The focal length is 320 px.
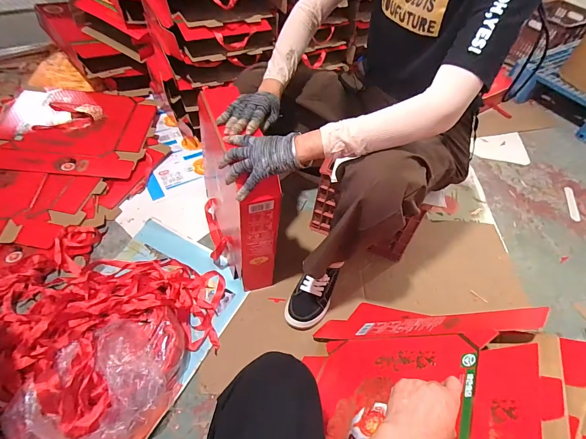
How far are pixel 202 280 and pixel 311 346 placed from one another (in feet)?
1.143

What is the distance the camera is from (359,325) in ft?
2.595

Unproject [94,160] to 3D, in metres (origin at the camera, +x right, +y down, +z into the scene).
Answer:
(-0.684, -0.203, 1.120)

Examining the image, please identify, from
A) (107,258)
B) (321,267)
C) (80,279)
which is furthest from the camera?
(107,258)

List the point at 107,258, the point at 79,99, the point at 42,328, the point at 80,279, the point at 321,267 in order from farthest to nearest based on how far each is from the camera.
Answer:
1. the point at 79,99
2. the point at 107,258
3. the point at 80,279
4. the point at 42,328
5. the point at 321,267

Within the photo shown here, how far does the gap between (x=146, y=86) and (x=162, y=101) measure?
0.320 ft

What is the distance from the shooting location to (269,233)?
28.52 inches

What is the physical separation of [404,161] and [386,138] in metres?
0.052

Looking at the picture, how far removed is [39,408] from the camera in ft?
2.130

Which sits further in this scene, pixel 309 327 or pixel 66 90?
pixel 66 90

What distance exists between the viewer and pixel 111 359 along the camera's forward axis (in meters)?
0.670

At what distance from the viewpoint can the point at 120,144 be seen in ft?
3.833

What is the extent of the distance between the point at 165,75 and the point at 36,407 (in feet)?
3.263

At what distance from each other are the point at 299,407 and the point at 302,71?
4.078ft

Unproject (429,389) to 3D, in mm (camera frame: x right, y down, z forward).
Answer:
(179, 223, 423)

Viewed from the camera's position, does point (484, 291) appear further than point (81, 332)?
Yes

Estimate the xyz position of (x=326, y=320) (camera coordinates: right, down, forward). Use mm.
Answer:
(89, 272, 866)

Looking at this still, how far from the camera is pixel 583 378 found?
456 millimetres

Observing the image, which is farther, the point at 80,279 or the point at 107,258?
the point at 107,258

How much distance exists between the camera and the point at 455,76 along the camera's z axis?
48.1cm

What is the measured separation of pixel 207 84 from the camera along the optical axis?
1089 millimetres

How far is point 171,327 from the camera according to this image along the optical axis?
2.478 feet

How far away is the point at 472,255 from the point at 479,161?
1.680 feet
